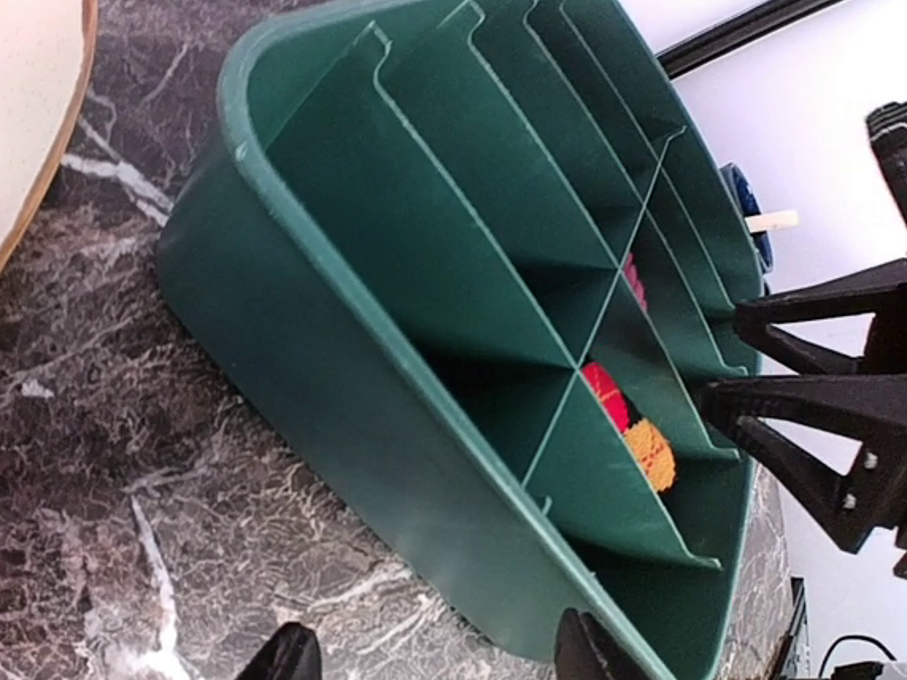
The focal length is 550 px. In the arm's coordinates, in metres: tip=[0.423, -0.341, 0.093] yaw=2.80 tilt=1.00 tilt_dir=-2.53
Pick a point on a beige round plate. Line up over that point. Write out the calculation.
Beige round plate: at (15, 34)
Where the gripper would land: (257, 598)
Offset right in the picture ~ -0.113 m
Offset up in the picture ~ 0.147 m
Picture right, in the arm's axes = (cos(yaw), sin(yaw)) = (cos(2.80), sin(2.80)) = (-0.942, 0.335)
Picture up, in the arm's axes = (-sin(yaw), cos(yaw)) = (-0.335, -0.942)
Move = offset right * picture right + offset up * picture up = -0.113 * (-0.942, 0.335) + 0.147 * (-0.335, -0.942) = (0.057, -0.176) m
New position = tip + move = (0.423, -0.341) + (0.057, -0.176) = (0.480, -0.517) m
Length of the move = sqrt(0.057**2 + (-0.176)**2) = 0.185 m
Lined up to begin with (within 0.02 m)? 0.185 >= 0.02, so no
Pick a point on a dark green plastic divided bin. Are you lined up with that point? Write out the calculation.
Dark green plastic divided bin: at (437, 166)
Where the gripper would land: (257, 598)
Offset right in the picture ~ 0.009 m
Offset up in the picture ~ 0.112 m
Picture right, in the arm's axes = (cos(yaw), sin(yaw)) = (cos(2.80), sin(2.80)) = (-0.942, 0.335)
Picture up, in the arm's axes = (-sin(yaw), cos(yaw)) = (-0.335, -0.942)
Move = offset right * picture right + offset up * picture up = 0.009 * (-0.942, 0.335) + 0.112 * (-0.335, -0.942) = (-0.046, -0.102) m
New position = tip + move = (0.423, -0.341) + (-0.046, -0.102) = (0.377, -0.443) m
Length of the move = sqrt((-0.046)**2 + (-0.102)**2) = 0.112 m
Lined up (within 0.02 m)? 0.112 >= 0.02, so no
